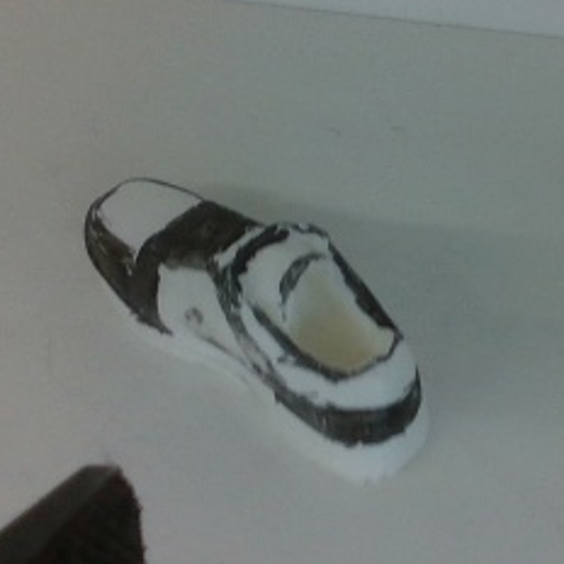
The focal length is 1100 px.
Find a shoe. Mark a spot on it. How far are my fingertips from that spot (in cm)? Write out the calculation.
Where the fingertips would meet: at (469, 550), depth ≈ 11.9 cm
Shoe: at (237, 285), depth ≈ 38.6 cm
Forward = object depth - fingertip depth = 38.6 - 11.9 = 26.7 cm
Right of the fingertips ≈ -6.5 cm
Down from the fingertips ≈ -2.1 cm
Distance = sqrt(forward^2 + right^2 + down^2) = sqrt(26.7^2 + (-6.5)^2 + (-2.1)^2) = 27.6 cm
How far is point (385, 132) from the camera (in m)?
0.54
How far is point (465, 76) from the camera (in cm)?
57.4
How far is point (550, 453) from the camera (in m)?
0.42
